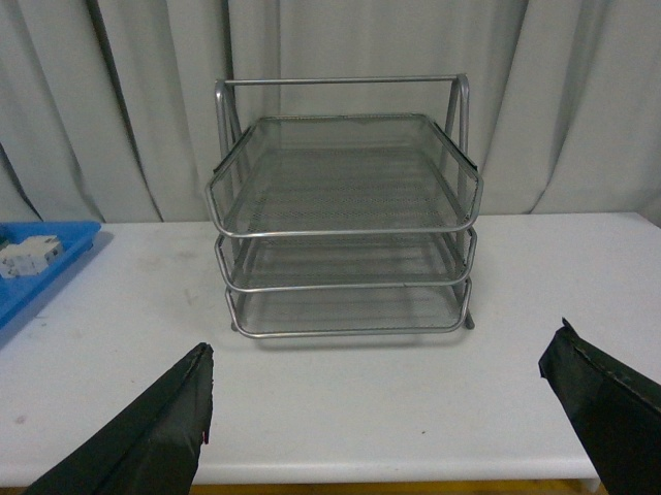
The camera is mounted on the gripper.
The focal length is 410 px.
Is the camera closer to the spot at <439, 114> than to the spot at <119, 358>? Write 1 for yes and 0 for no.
0
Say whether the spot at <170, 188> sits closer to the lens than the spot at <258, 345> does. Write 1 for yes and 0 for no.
0
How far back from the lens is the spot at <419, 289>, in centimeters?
55.2
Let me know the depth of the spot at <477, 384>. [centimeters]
41.7
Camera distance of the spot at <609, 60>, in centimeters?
56.9
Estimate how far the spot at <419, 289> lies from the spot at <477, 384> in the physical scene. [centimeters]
16.2
